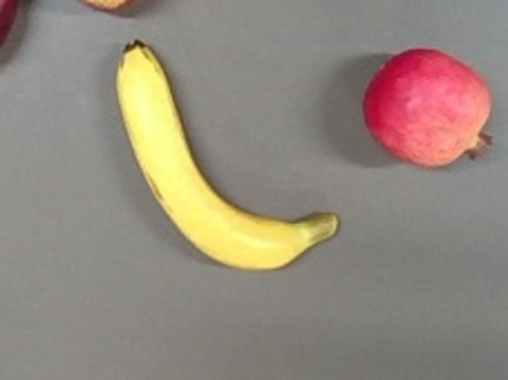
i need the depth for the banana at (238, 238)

Around 59.1 cm.

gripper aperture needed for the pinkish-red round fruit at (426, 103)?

About 7.8 cm across.

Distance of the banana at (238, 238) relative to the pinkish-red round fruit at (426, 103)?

About 15.1 cm apart.

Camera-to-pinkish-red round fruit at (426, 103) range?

Depth: 54.3 cm.

